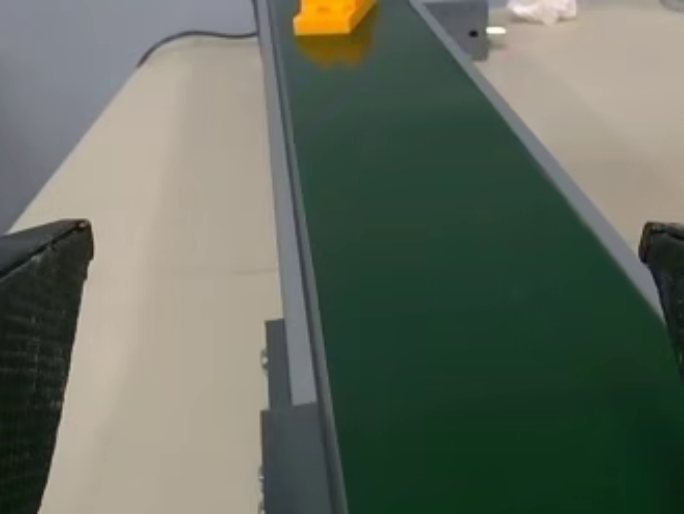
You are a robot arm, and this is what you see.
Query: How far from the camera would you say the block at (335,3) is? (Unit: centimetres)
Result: 43.5 centimetres.
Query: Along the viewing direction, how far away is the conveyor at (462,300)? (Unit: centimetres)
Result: 20.0 centimetres.
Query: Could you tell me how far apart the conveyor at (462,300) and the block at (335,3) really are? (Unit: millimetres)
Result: 279 millimetres.
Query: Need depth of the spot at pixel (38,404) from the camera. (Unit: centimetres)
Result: 8.5 centimetres.
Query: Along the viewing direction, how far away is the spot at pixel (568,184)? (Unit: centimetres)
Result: 24.8 centimetres.
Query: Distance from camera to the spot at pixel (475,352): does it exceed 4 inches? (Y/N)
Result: Y.
